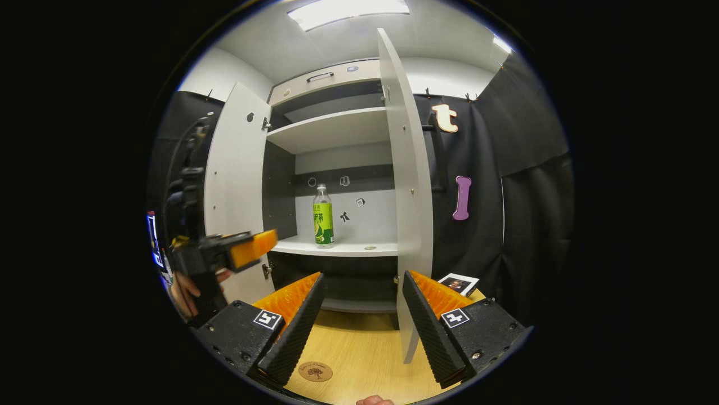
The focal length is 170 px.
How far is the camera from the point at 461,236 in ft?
2.857

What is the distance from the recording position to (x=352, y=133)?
578 millimetres

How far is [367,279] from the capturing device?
62.8 cm

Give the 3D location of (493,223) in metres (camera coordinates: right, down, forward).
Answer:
(0.870, 0.128, 0.823)

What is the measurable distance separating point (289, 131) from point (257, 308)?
60.7cm

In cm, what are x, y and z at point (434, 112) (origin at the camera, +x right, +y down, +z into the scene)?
(49.2, -69.2, 88.3)

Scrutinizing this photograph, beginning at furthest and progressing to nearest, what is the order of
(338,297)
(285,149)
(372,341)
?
(285,149), (338,297), (372,341)

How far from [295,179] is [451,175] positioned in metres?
0.864

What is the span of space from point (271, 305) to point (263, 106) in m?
0.723

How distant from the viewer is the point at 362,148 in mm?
717

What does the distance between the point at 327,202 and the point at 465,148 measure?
0.936m

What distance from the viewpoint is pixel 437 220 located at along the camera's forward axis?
2.930 ft

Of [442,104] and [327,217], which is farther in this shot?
[442,104]

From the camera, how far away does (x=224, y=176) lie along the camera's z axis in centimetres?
35.8

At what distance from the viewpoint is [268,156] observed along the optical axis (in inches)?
22.63

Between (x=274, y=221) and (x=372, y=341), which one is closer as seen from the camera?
(x=372, y=341)

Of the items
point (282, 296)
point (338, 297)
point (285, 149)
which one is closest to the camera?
point (282, 296)

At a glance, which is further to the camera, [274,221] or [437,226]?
[437,226]

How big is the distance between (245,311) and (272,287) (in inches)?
23.89

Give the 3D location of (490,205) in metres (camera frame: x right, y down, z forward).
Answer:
(0.833, 0.001, 0.834)

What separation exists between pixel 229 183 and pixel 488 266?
1.446 metres

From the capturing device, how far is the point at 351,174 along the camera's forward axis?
72.7cm

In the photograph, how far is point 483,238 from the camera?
837 millimetres
